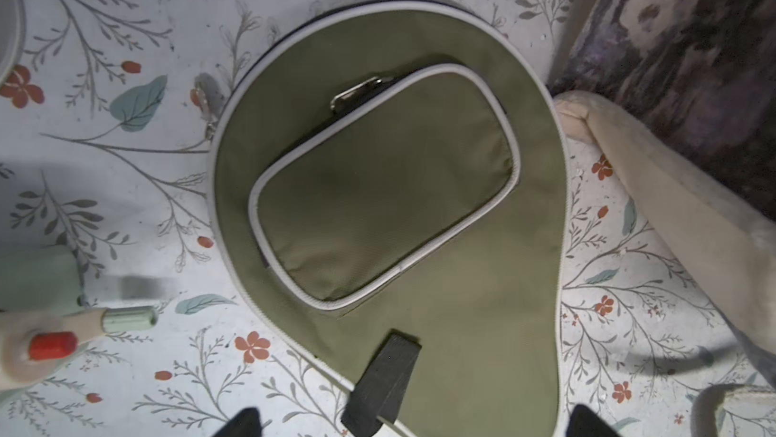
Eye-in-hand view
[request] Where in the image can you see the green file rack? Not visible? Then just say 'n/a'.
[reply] n/a
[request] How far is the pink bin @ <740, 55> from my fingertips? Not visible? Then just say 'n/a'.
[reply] n/a
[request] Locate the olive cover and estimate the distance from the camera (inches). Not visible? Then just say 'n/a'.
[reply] <473, 353>, 8.2 inches
